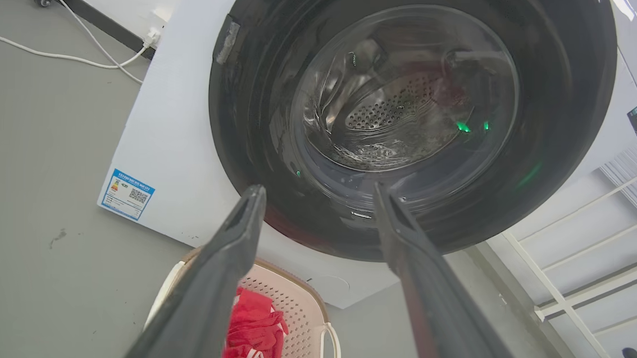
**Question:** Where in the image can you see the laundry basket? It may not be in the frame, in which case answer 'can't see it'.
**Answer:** (298, 319)

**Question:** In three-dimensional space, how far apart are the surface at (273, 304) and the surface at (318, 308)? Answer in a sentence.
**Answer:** They're about 4.0 in apart.

